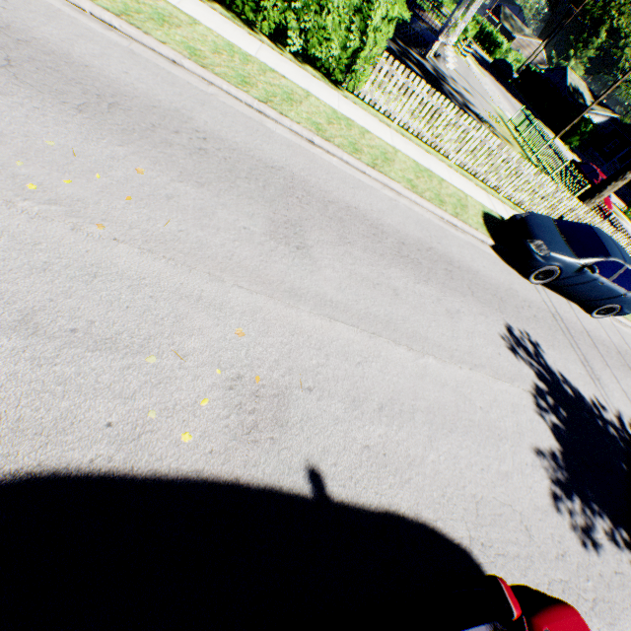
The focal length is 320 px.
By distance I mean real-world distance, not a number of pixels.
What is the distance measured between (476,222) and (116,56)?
8.64 m

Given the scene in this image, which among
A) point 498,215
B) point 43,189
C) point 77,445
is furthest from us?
point 498,215

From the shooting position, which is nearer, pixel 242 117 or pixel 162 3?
pixel 242 117

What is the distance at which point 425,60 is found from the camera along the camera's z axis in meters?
19.9

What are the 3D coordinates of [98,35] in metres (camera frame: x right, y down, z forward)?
(-3.44, -4.42, 4.99)

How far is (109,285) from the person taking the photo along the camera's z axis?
10.0 ft

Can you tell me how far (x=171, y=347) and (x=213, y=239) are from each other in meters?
1.59

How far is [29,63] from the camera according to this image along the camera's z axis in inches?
157

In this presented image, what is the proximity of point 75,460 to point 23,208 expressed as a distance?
8.04 feet

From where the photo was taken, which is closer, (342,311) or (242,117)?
(342,311)

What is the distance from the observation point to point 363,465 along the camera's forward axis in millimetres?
3383

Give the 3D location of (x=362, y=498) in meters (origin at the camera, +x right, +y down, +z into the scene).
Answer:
(0.47, 1.85, 3.20)

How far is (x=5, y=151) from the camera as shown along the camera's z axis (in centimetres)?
324

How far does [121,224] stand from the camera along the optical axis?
11.3 ft

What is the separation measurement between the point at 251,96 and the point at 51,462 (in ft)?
21.9

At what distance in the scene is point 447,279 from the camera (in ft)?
21.2

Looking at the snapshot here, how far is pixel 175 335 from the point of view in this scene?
123 inches

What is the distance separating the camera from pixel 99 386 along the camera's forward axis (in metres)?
2.59

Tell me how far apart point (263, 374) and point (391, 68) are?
9.75 metres

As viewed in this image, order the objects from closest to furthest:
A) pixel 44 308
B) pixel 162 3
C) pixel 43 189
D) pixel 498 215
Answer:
1. pixel 44 308
2. pixel 43 189
3. pixel 162 3
4. pixel 498 215

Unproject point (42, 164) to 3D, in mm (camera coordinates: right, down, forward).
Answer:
(-2913, -1617, 3371)

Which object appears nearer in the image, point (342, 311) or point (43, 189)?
point (43, 189)

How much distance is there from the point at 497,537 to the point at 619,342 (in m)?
9.68
